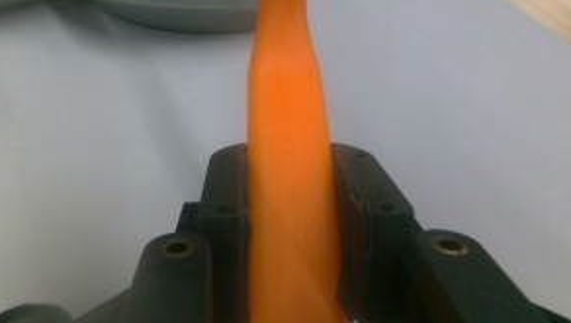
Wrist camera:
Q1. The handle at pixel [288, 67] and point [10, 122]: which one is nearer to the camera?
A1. The handle at pixel [288, 67].

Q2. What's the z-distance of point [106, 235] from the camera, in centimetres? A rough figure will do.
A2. 19 centimetres.

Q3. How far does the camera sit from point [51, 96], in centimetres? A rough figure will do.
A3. 24 centimetres.

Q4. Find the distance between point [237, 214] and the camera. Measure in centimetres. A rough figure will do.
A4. 8 centimetres.

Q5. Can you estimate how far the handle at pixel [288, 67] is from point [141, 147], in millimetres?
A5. 155 millimetres.

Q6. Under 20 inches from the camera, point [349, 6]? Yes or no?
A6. Yes.

